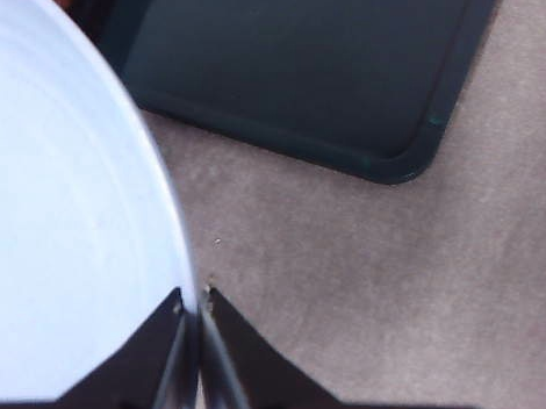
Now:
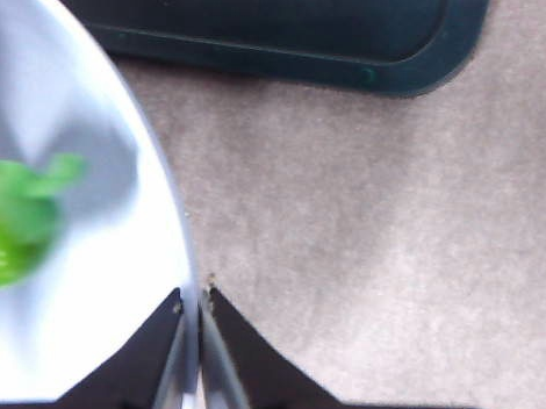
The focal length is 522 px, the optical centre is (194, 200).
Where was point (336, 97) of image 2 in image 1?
[340, 176]
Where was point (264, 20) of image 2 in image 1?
[299, 119]
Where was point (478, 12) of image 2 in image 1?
[435, 139]
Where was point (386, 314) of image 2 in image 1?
[355, 326]
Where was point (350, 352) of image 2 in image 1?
[326, 353]
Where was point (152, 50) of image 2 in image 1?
[217, 123]
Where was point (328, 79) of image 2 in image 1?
[337, 163]
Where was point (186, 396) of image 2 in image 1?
moved
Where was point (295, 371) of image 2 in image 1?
on the gripper
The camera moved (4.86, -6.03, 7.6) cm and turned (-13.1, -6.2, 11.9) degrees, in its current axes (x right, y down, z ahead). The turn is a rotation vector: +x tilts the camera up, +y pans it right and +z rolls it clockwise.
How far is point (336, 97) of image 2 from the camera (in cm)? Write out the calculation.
Match in image 1: (340, 176)
Lens distortion: small
Corrected for the turn = (340, 176) rotated by (13.1, 6.2, -11.9) degrees = (389, 11)
Shift in y = 11 - 97 = -86 px
Pixels from centre = 11 - 200 = -189 px
Depth = (focal length · move down - pixels from centre · move ahead) / shift = (522 · (-6.03) - (-189) · 7.6) / (-86) = (-3147.66 - (-1436.4)) / (-86) = -1711.26 / (-86) = 19.9 cm
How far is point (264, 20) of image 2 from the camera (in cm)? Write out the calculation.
Match in image 1: (299, 119)
Lens distortion: small
Corrected for the turn = (299, 119) rotated by (13.1, 6.2, -11.9) degrees = (335, -42)
Shift in x = 335 - 264 = 71 px
Pixels from centre = 335 - 194 = 141 px
Depth = (focal length · move right - pixels from centre · move ahead) / shift = (522 · 4.86 - 141 · 7.6) / 71 = (2536.92 - 1071.6) / 71 = 1465.32 / 71 = 20.6 cm
